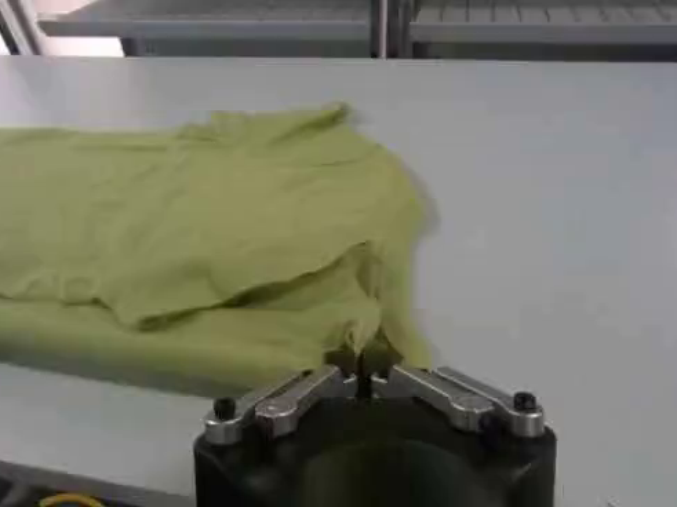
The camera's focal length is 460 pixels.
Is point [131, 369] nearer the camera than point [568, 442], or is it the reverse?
point [568, 442]

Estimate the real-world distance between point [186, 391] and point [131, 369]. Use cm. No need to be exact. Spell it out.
four centimetres

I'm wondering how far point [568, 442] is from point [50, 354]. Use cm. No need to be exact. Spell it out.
thirty-three centimetres

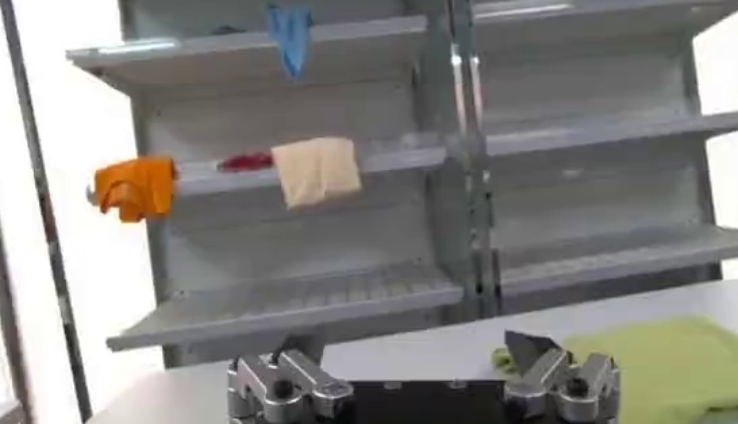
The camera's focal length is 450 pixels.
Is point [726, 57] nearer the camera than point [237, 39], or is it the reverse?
point [237, 39]

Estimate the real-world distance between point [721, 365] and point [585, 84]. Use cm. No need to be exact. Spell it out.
one hundred thirty-three centimetres

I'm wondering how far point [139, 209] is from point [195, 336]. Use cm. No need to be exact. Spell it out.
thirty-three centimetres

